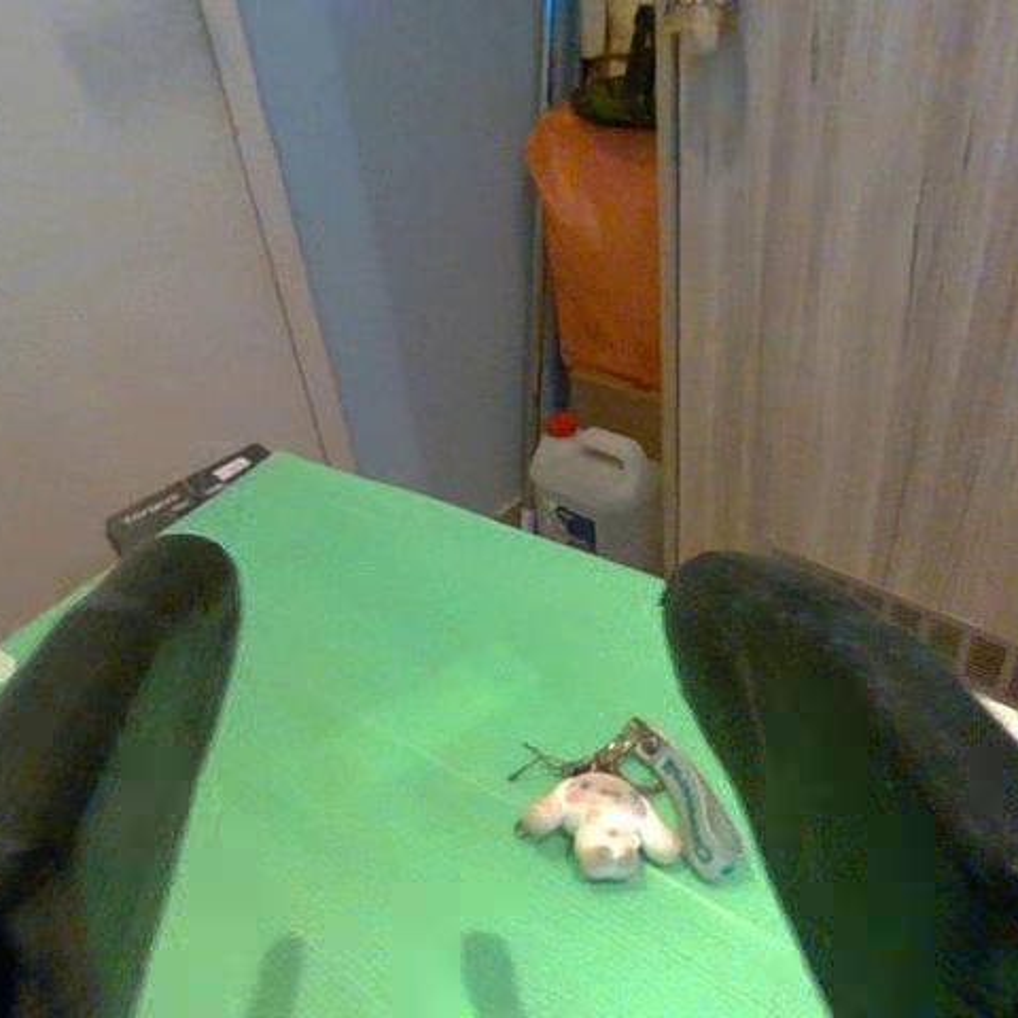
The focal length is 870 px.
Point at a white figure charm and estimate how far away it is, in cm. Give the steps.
Position in the image: (601, 811)
Edge pixels: (581, 865), (631, 787)
Size in the image = √((631 - 581)² + (865 - 787)²) = 93 px
True size ≈ 3.5 cm
Distance from the camera = focal length × true size / size in the image = 870 × 3.5 / 93 = 32.7 cm
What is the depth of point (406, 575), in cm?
49.4
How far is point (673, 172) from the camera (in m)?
0.795
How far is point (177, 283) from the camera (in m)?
0.884
